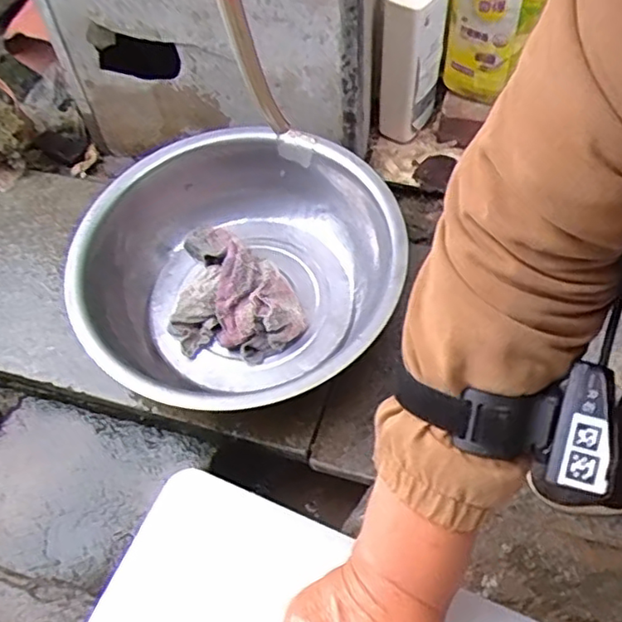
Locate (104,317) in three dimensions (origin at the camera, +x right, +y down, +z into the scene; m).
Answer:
(-0.230, 0.007, 0.717)

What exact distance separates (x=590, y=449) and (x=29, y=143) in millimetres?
825

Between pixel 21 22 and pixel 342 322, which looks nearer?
pixel 342 322

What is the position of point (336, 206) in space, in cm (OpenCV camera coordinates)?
(3.0, -12.4, 76.3)

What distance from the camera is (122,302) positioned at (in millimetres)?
739

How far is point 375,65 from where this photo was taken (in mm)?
800

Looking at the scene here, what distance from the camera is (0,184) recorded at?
2.932 feet

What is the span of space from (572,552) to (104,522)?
475 mm

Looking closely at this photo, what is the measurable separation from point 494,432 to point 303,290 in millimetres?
464

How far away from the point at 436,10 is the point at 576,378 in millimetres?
547

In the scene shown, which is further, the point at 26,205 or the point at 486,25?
the point at 26,205

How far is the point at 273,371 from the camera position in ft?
2.33

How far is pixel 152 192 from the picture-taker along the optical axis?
765mm

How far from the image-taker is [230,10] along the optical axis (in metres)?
0.50

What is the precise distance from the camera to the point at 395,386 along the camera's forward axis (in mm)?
714

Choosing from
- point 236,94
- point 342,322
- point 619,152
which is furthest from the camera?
point 236,94

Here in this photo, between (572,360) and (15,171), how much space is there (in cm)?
80.8

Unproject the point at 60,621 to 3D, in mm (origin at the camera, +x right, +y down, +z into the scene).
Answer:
(-228, 282, 583)

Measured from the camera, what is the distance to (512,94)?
0.947 feet

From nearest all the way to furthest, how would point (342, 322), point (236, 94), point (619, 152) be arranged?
point (619, 152), point (342, 322), point (236, 94)

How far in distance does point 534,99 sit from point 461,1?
0.55 metres

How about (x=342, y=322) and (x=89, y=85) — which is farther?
(x=89, y=85)

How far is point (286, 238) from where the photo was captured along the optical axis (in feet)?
2.64
